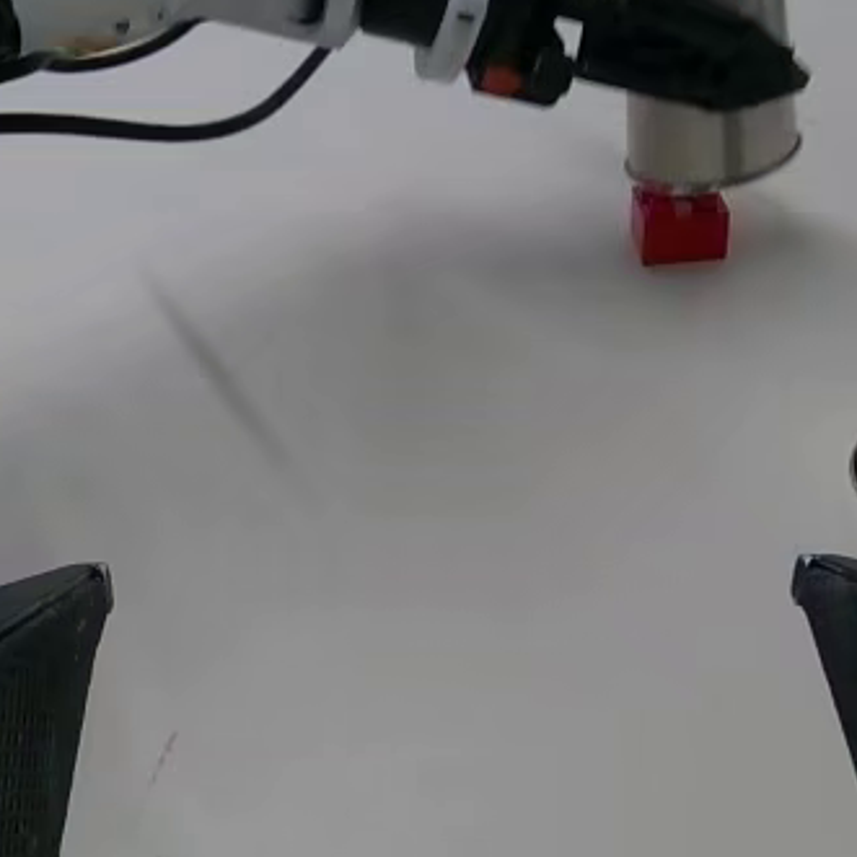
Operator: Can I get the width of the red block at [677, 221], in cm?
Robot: 2.3 cm wide.
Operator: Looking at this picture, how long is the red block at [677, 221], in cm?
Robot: I'd guess 3.3 cm.
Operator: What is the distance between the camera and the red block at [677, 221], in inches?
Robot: The red block at [677, 221] sits about 14.0 in away.
